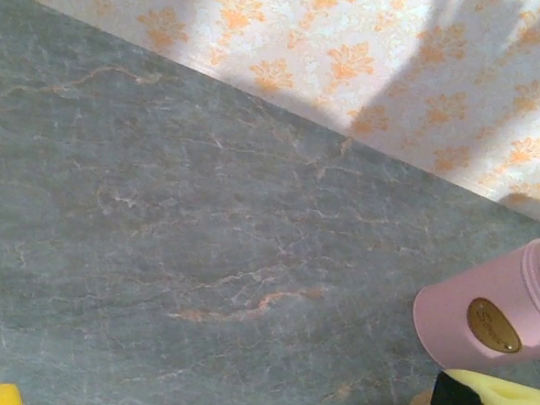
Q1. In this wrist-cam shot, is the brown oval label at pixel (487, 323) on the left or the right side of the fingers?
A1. right

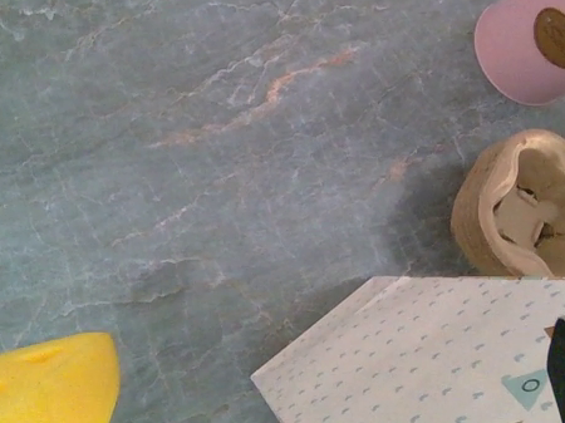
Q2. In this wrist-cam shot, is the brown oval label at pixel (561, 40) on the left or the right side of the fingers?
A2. right

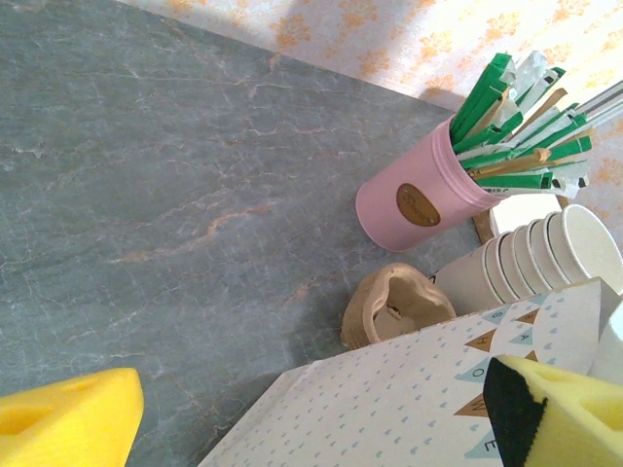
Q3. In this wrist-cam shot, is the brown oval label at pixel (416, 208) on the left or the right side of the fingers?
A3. right

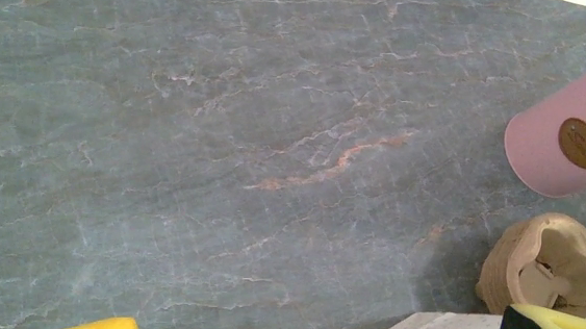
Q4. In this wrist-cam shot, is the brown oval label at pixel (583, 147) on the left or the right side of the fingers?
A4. right

